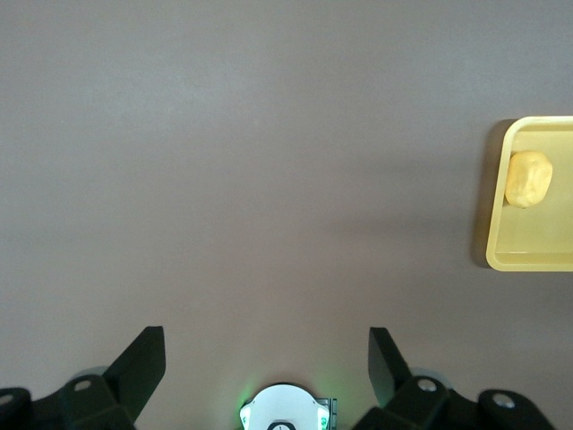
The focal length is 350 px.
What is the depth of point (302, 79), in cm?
55.4
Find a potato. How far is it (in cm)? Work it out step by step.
Position in the image: (527, 178)
Edge pixels: (524, 207), (533, 152)
Size in pixels = √((533 − 524)² + (207 − 152)²) = 56 px
Physical size ≈ 8.9 cm
Distance from the camera = focal length × physical size / size in pixels = 350 × 8.9 / 56 = 55.6 cm
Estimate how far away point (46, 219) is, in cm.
63.3
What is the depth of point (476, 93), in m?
0.548
